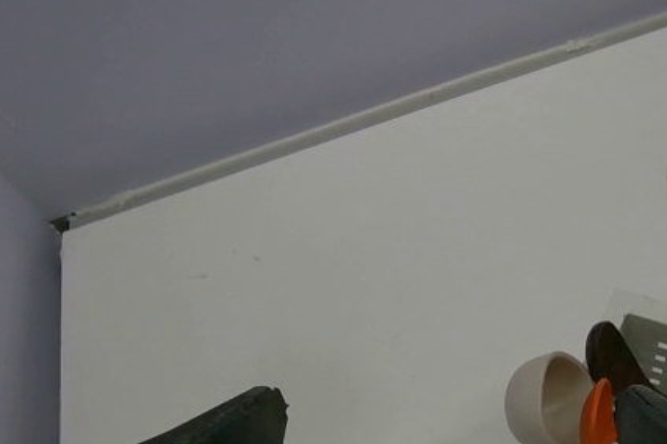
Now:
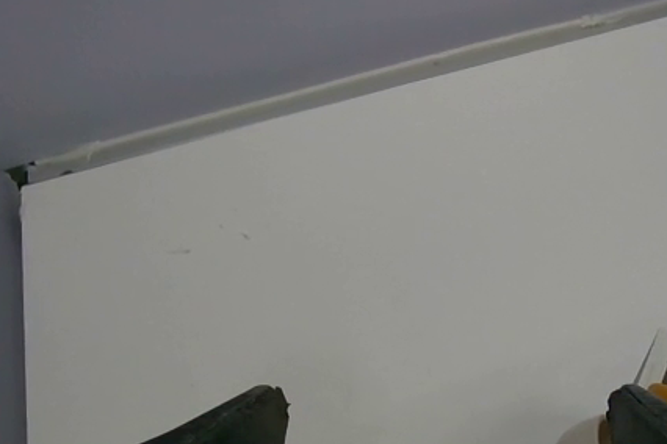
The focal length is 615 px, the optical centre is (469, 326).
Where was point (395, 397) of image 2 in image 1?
[392, 391]
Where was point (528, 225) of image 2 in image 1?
[517, 229]
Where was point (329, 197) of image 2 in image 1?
[332, 219]
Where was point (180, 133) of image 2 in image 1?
[201, 176]
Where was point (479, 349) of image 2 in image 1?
[472, 342]
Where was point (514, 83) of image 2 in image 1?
[502, 105]
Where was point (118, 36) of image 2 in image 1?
[142, 93]
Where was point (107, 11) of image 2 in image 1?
[132, 72]
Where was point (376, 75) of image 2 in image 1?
[376, 111]
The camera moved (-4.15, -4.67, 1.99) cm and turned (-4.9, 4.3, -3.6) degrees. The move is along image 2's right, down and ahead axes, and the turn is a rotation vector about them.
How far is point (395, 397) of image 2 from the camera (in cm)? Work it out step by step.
Match in image 1: (392, 391)
Lens distortion: small
With the camera's turn undone = (392, 391) rotated by (4.9, -4.3, 3.6) degrees = (343, 332)
Shift in y = 332 - 397 = -65 px
Pixels from centre = 332 - 326 = 6 px
Depth = (focal length * move down - pixels from centre * move ahead) / shift = (615 * (-4.67) - 6 * 1.99) / (-65) = (-2872.05 - 11.94) / (-65) = -2883.99 / (-65) = 44.4 cm
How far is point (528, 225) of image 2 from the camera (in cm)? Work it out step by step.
Match in image 1: (517, 229)
Lens distortion: small
With the camera's turn undone = (517, 229) rotated by (4.9, -4.3, 3.6) degrees = (479, 176)
Shift in x = 479 - 528 = -49 px
Pixels from centre = 479 - 469 = 10 px
Depth = (focal length * move right - pixels from centre * move ahead) / shift = (615 * (-4.15) - 10 * 1.99) / (-49) = (-2552.25 - 19.9) / (-49) = -2572.15 / (-49) = 52.5 cm
